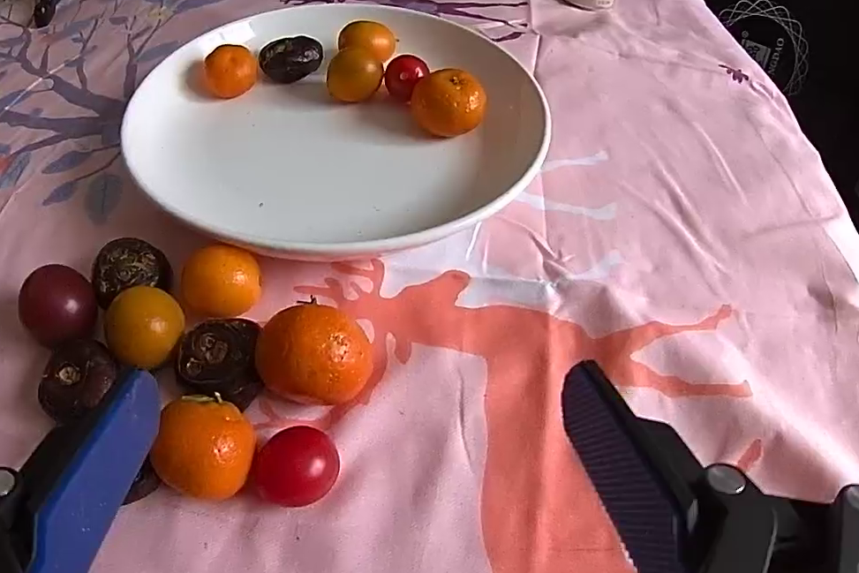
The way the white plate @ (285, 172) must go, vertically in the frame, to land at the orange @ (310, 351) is down.
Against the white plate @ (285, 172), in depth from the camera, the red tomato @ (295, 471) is closer.
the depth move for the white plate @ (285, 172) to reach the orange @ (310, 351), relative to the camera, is closer
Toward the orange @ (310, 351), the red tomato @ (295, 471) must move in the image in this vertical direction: up.
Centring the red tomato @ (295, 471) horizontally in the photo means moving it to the right.
